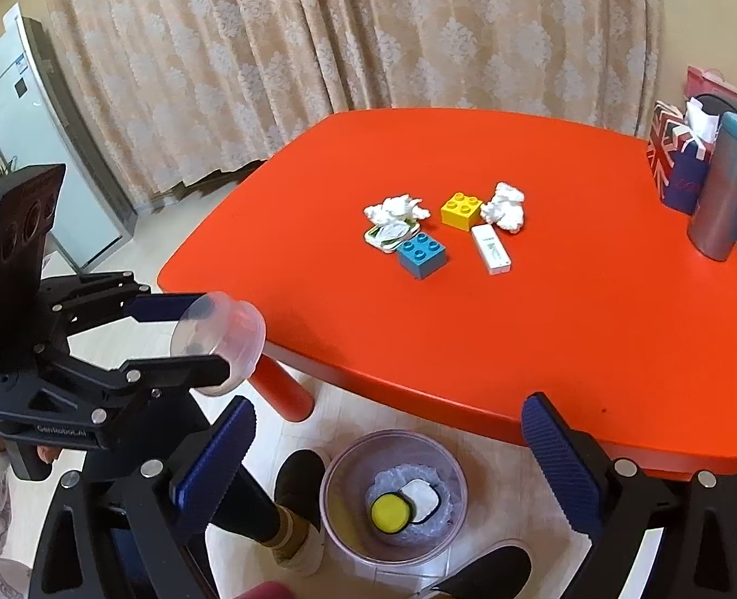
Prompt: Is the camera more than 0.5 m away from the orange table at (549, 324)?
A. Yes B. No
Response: B

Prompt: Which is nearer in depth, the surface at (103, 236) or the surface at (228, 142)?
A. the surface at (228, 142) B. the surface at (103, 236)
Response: A

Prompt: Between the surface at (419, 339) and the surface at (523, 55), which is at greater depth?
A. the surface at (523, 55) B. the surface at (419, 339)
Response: A

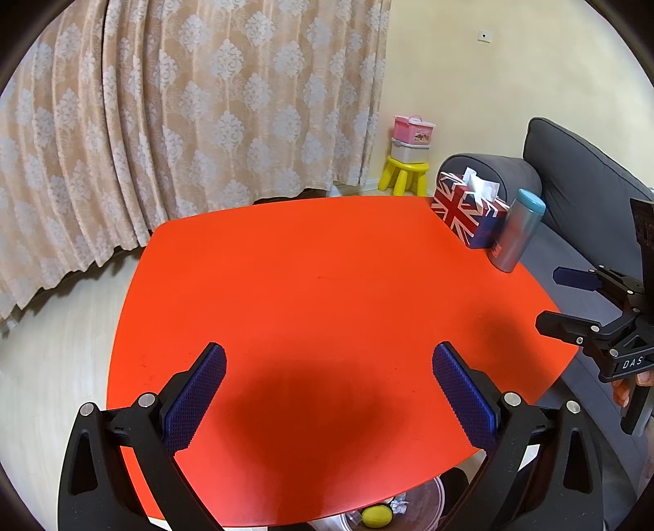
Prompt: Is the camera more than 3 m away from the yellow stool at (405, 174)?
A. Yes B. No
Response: B

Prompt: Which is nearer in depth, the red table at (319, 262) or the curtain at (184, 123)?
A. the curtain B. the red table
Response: B

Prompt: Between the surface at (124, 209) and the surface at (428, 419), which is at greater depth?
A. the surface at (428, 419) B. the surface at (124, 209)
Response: B

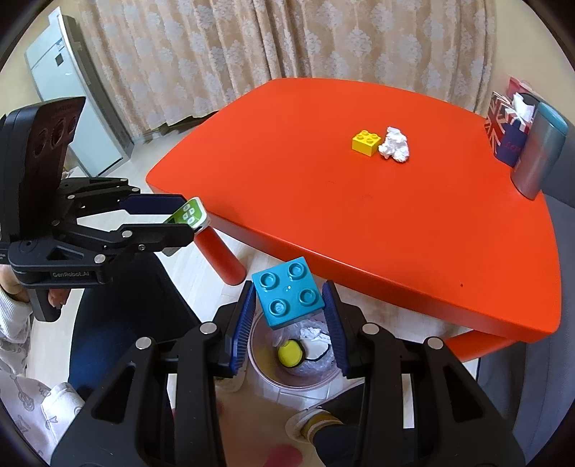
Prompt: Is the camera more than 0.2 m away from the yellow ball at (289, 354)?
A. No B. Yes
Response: B

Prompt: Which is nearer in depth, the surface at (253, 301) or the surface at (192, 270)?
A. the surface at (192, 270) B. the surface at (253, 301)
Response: B

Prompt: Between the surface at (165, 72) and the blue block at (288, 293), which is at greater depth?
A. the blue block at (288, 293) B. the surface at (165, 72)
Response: B

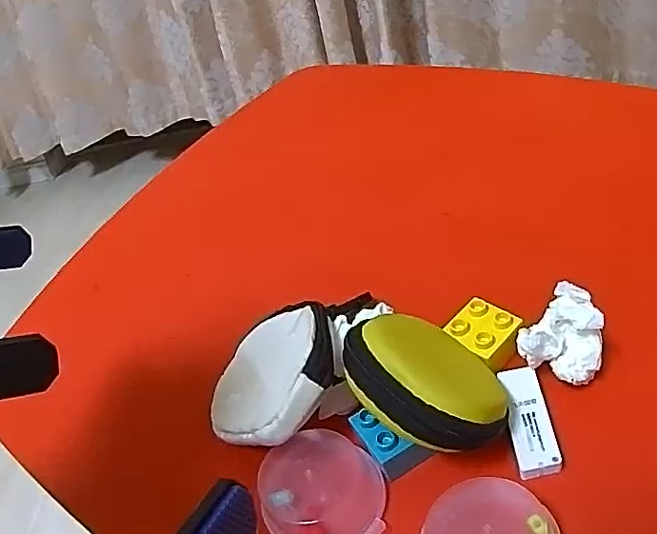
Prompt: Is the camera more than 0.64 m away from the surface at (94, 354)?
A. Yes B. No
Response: B

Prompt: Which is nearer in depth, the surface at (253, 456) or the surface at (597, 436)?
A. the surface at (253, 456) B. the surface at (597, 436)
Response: B

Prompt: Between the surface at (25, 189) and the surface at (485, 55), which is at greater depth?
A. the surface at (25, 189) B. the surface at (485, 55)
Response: A

